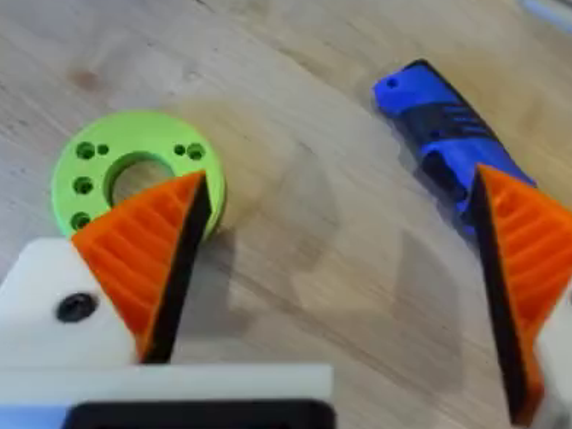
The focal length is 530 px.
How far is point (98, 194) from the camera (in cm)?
28.1
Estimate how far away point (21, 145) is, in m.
0.298
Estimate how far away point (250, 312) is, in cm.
30.3
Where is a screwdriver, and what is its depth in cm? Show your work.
Location: (453, 148)
Endpoints: (418, 163), (478, 117)
Size in pixels = sqrt((478 - 418)^2 + (163 - 117)^2) = 76 px
True size ≈ 4.6 cm
Depth = focal length * true size / size in pixels = 530 * 4.6 / 76 = 32.1 cm
